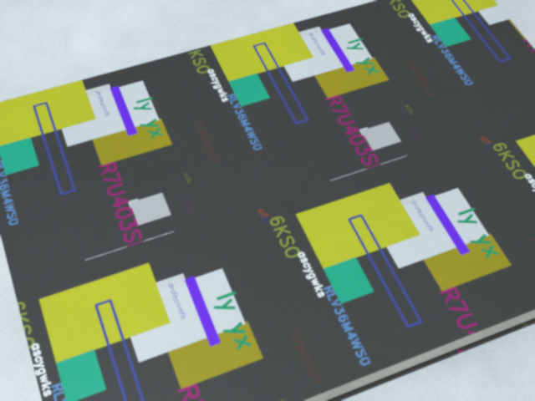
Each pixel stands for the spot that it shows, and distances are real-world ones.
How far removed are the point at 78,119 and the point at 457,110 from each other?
0.452 ft

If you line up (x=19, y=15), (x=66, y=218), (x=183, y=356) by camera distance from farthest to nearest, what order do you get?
(x=19, y=15) > (x=66, y=218) > (x=183, y=356)

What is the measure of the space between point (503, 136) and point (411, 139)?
3.3cm

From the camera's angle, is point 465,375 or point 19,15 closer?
point 465,375

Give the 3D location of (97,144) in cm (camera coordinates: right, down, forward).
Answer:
(-6.0, -2.0, 26.9)

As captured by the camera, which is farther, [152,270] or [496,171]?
[496,171]

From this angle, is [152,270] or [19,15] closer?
[152,270]

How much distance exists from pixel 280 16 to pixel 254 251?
0.418 feet

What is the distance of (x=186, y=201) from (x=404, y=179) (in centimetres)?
7.5

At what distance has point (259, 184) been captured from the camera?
10.29 inches

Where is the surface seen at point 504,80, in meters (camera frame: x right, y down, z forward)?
(0.090, -0.046, 0.291)

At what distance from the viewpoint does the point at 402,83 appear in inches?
11.38

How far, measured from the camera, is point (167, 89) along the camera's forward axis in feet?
0.933

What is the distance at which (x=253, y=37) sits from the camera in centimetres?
30.1

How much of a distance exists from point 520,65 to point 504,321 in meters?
0.110

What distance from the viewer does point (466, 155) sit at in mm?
270

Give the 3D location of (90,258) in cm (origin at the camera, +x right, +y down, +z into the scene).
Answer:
(-5.6, 1.8, 24.4)

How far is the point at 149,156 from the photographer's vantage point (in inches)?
10.51

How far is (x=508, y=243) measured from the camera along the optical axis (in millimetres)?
250

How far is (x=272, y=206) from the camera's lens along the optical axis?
0.841 ft

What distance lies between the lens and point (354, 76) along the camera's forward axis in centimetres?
29.0

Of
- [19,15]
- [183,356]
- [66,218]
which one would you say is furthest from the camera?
[19,15]
